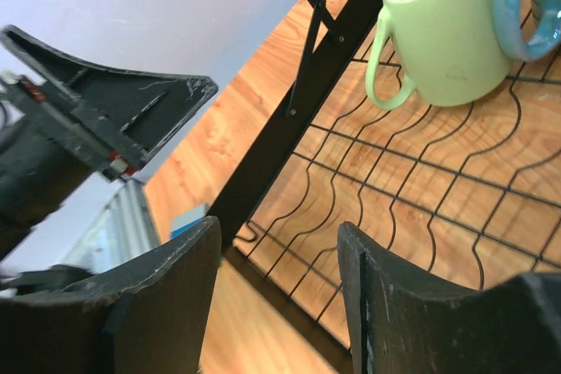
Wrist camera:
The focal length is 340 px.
Toward the dish rack seen at (479, 185), the mug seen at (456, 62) must move in the image in this vertical direction: down.
The sideways direction that takes the gripper toward the mug is right.
On the horizontal axis of the image, the dish rack seen at (479, 185) is positioned relative to the gripper on the right.
